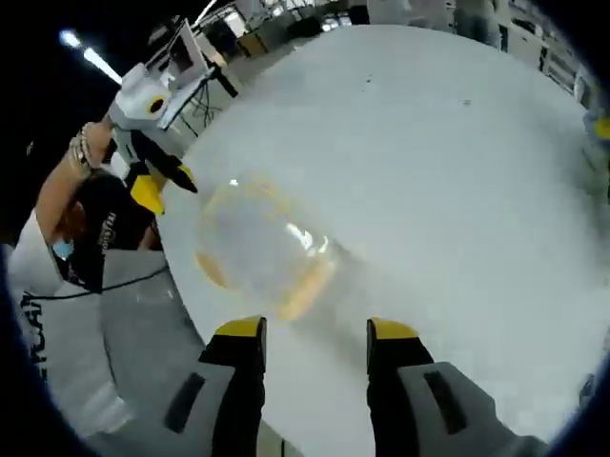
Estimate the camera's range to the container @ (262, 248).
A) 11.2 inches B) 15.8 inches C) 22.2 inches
A

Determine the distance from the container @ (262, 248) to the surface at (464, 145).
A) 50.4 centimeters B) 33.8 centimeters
B

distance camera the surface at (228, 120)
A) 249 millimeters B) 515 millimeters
B

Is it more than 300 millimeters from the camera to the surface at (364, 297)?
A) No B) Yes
A

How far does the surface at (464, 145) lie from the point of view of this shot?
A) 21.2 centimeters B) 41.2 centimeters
A

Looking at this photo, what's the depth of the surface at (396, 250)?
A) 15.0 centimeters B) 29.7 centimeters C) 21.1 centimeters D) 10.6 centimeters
C

